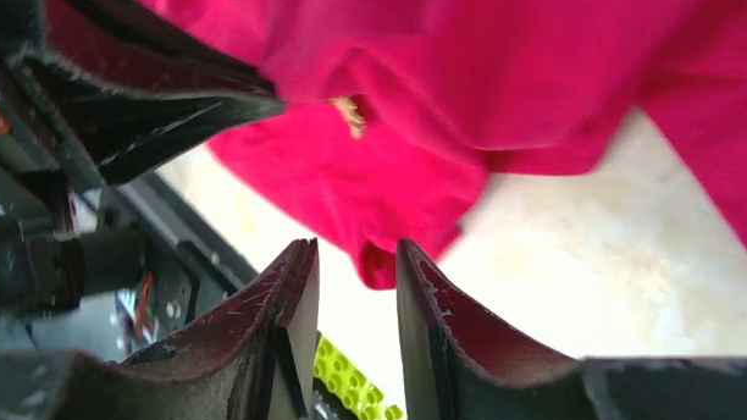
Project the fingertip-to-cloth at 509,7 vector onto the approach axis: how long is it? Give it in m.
0.097 m in the pointing direction.

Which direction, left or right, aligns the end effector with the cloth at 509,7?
Pretty sure it's right.

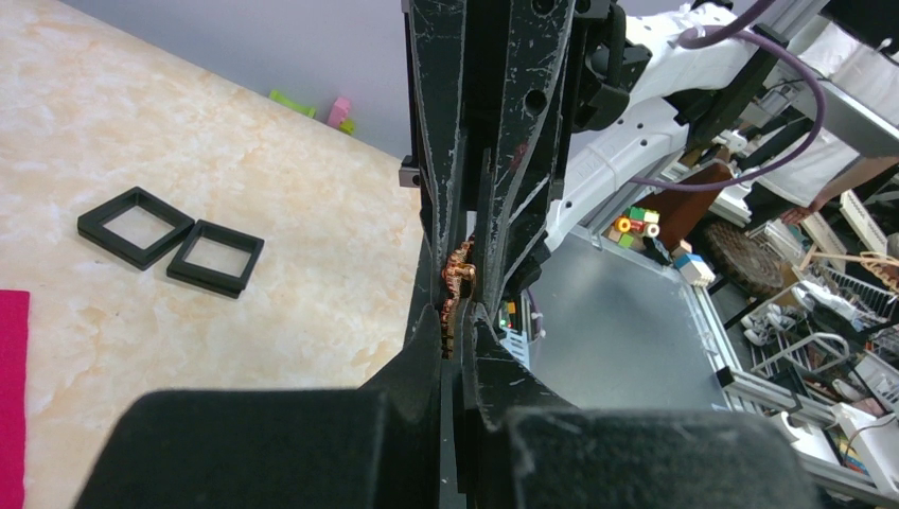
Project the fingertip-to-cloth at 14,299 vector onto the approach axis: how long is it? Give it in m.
0.125 m in the pointing direction.

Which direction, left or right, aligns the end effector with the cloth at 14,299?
Pretty sure it's left.

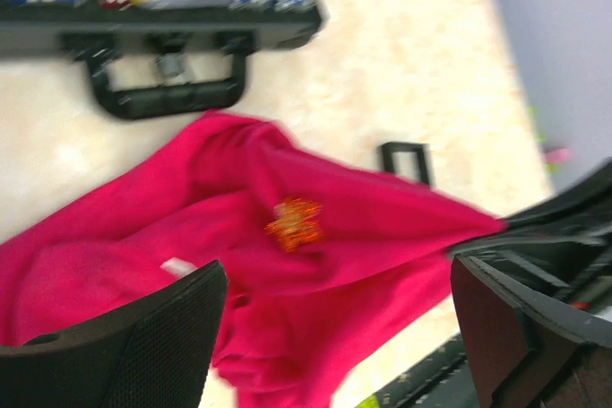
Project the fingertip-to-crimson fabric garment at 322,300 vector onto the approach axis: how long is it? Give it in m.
0.072 m in the pointing direction.

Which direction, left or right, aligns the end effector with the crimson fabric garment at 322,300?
Pretty sure it's left.

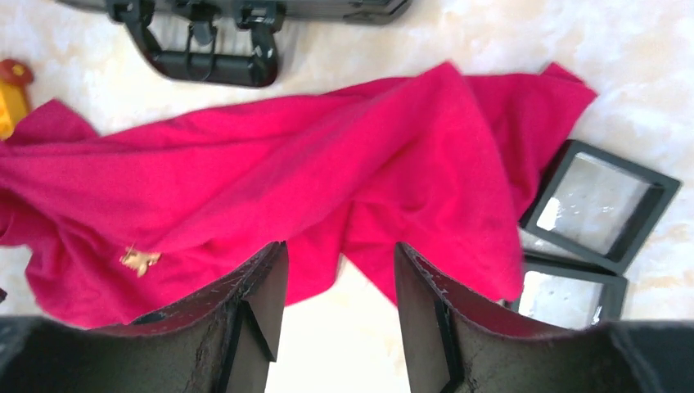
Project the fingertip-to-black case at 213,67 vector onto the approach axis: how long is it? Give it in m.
0.194 m in the pointing direction.

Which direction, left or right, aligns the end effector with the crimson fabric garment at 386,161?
Pretty sure it's right.

